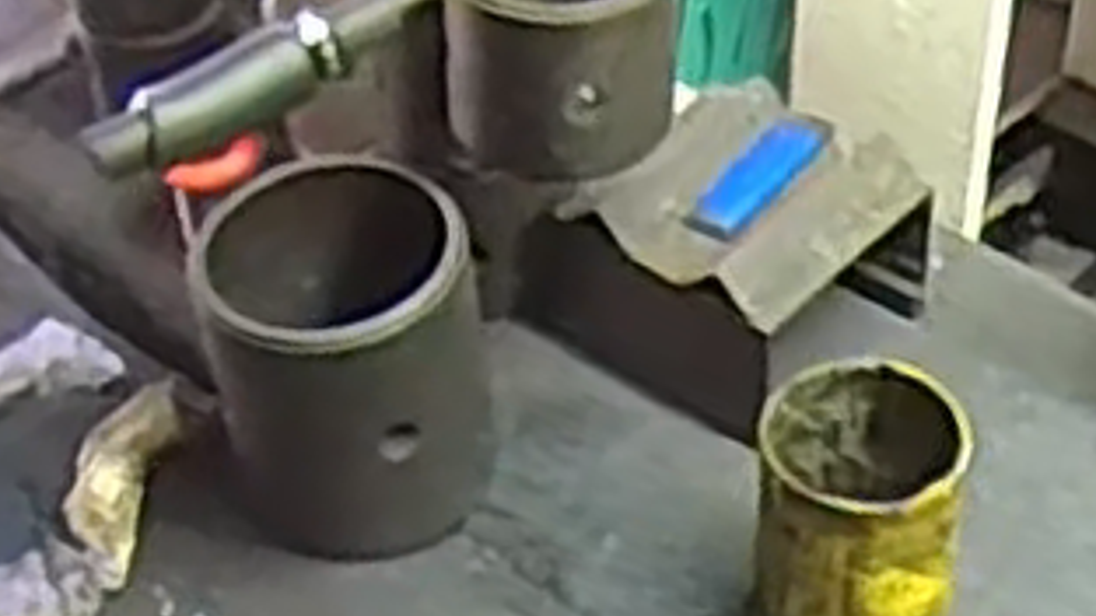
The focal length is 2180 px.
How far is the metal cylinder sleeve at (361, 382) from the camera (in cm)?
90.8
